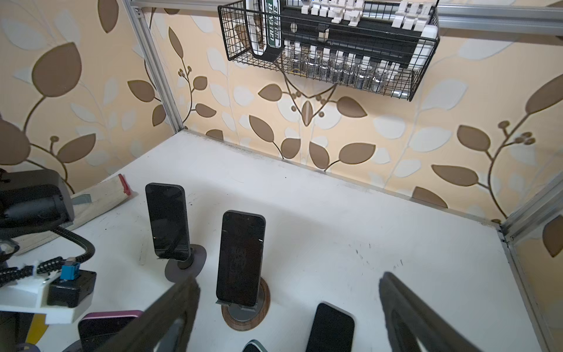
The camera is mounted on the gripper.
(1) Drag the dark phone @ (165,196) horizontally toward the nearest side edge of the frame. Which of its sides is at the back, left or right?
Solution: right
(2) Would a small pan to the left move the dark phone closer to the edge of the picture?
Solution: no
